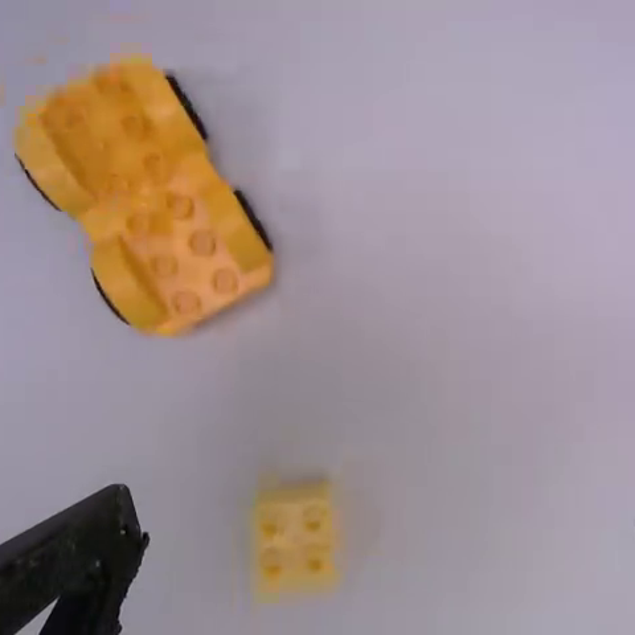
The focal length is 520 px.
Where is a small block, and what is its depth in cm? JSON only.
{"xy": [295, 537], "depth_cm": 19.7}
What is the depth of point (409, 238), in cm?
22.1
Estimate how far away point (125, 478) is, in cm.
20.8
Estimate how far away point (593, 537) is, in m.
0.238
